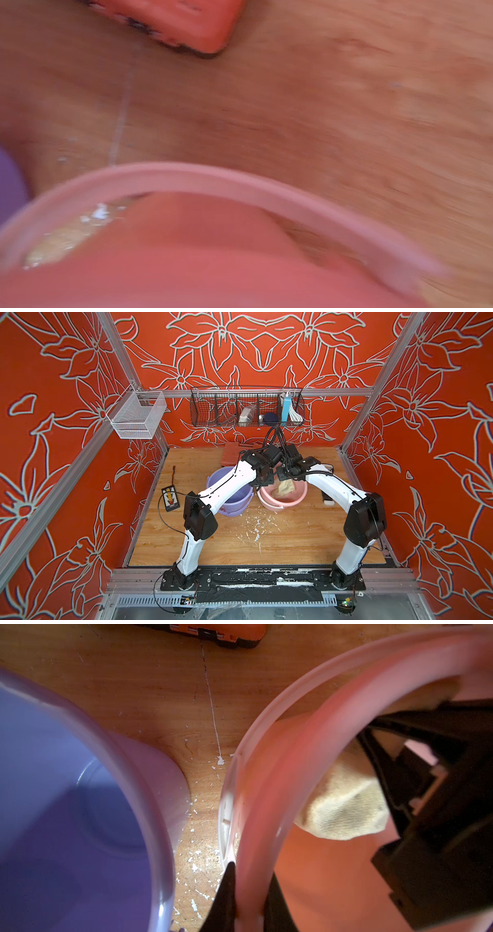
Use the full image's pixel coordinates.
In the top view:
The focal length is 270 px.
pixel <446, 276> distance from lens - 259 mm.
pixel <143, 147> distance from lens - 248 mm.
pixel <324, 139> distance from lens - 260 mm.
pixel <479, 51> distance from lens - 277 mm.
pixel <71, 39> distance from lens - 249 mm.
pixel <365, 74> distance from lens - 267 mm.
